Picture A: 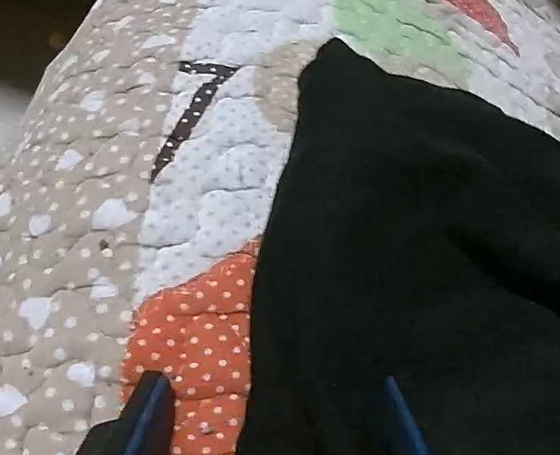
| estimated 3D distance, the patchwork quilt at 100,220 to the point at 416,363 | 11.1 centimetres |
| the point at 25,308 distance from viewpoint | 13.0 centimetres |
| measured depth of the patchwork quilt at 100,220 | 14.5 centimetres |
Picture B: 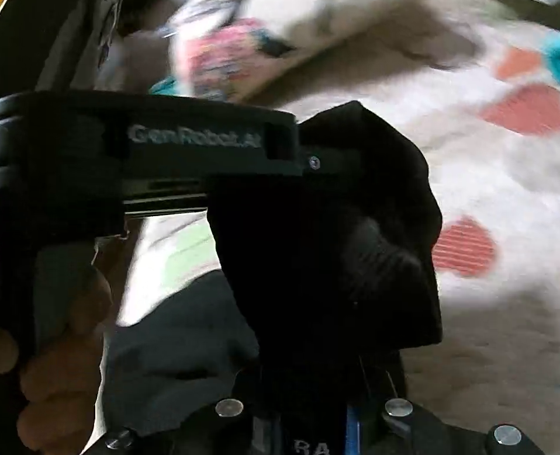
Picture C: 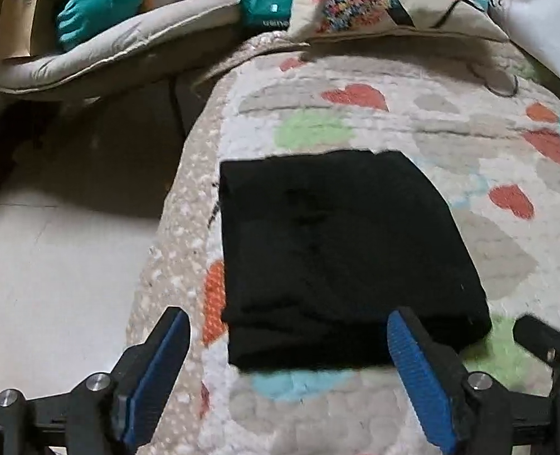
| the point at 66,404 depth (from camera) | 7.1 centimetres |
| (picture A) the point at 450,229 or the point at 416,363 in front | the point at 416,363 |
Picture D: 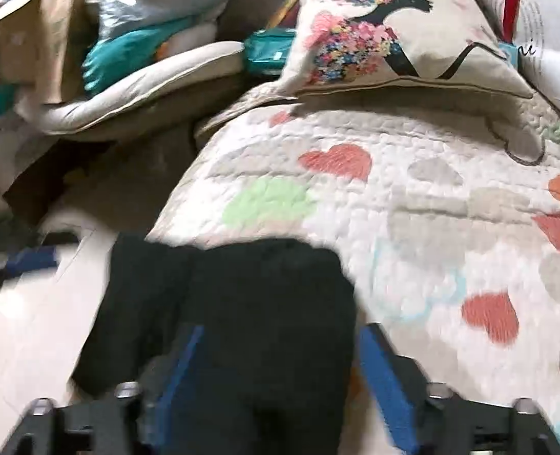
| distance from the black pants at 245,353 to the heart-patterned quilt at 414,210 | 24.5 centimetres |
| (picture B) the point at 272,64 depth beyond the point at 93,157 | 36.7 centimetres |
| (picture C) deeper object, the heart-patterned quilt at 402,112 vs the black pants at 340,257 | the heart-patterned quilt |
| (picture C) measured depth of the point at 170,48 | 51.5 centimetres |
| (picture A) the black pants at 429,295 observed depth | 14.3 centimetres |
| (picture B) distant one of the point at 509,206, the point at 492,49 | the point at 492,49 |
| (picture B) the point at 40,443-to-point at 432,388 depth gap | 9.9 centimetres |
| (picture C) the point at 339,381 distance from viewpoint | 21.4 centimetres |
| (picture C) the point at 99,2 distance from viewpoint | 47.0 centimetres |
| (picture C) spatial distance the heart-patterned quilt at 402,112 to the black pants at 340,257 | 30.2 centimetres |
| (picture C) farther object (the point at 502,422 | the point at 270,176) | the point at 270,176 |
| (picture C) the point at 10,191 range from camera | 84.8 centimetres |
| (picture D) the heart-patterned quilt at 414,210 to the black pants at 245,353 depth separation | 14.6 centimetres |
